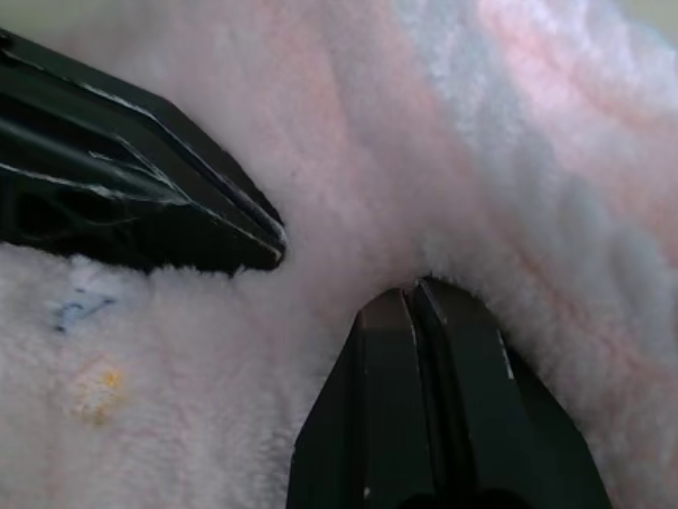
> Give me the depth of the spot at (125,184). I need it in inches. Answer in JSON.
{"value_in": 3.8}
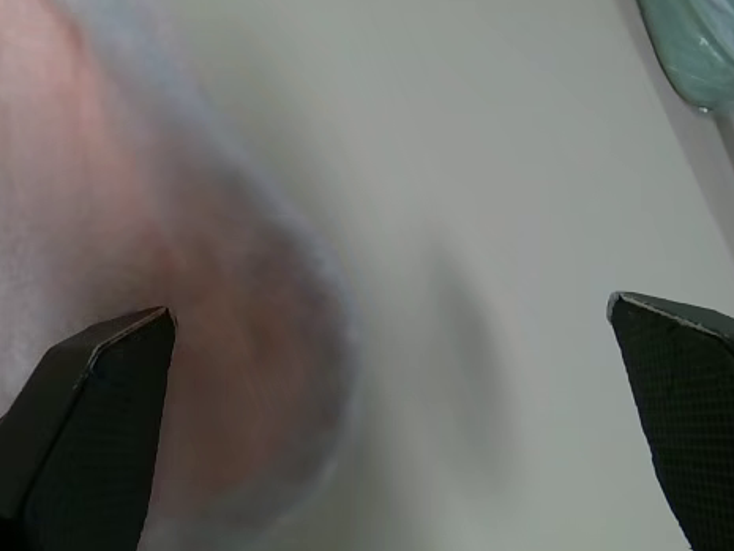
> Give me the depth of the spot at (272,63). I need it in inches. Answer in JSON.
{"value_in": 5.5}
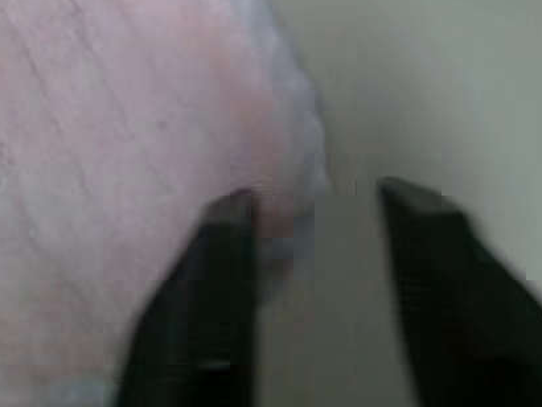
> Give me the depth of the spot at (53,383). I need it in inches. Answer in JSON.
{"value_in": 3.2}
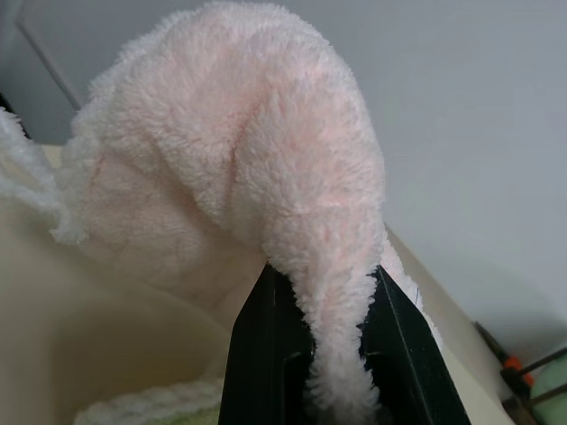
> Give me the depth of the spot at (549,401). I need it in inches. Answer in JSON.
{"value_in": 17.8}
